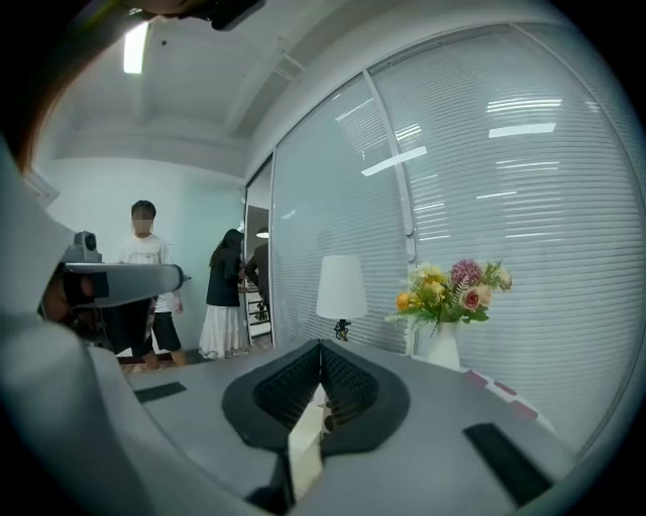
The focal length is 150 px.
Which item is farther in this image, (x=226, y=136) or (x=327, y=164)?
(x=226, y=136)

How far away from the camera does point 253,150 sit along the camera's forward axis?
187.3 cm

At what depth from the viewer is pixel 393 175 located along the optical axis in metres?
0.57

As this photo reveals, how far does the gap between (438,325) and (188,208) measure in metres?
2.46

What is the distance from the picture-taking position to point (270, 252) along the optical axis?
131.7 cm

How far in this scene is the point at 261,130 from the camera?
5.750 feet

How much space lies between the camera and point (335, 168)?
79.8cm

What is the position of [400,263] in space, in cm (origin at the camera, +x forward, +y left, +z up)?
(55.6, -30.2, -0.4)

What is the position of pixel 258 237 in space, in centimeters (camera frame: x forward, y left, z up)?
(227.8, 99.9, 39.8)

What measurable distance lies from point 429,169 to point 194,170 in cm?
258.8

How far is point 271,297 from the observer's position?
127.8 cm

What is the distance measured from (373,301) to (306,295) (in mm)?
464

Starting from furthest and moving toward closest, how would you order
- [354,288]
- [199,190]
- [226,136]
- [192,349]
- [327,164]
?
[226,136] → [199,190] → [192,349] → [327,164] → [354,288]

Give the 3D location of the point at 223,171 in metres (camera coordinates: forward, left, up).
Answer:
(1.837, 1.468, 1.352)

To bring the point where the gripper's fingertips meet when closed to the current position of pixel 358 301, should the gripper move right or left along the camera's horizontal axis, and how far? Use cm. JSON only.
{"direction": "right", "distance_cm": 10.7}

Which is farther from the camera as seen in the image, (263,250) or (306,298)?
(263,250)

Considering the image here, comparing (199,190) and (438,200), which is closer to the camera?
(438,200)

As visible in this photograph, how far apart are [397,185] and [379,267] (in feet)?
1.16

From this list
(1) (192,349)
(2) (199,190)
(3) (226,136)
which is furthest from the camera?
(3) (226,136)

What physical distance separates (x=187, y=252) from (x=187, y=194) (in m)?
0.77

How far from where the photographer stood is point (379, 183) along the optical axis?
617mm

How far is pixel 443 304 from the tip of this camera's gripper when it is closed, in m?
0.32

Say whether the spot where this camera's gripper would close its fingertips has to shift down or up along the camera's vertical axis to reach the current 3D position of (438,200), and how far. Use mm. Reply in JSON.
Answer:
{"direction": "up", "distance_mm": 278}

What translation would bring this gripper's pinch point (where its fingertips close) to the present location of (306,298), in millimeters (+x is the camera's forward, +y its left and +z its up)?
(849, 96, -179)

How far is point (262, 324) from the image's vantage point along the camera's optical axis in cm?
248.3

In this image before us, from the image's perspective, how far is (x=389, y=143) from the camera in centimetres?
56.7

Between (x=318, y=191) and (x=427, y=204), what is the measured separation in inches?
24.70
